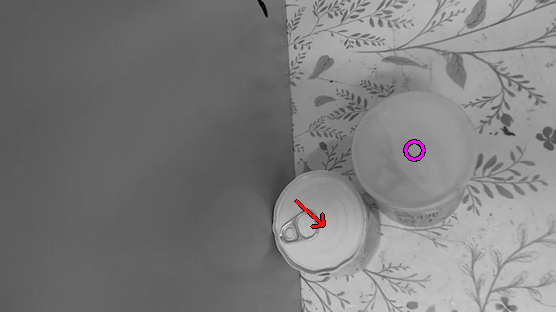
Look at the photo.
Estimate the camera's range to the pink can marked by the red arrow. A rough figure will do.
25 cm.
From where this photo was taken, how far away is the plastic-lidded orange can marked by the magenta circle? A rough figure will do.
21 cm.
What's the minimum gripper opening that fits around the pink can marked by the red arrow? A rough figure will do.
7 cm.
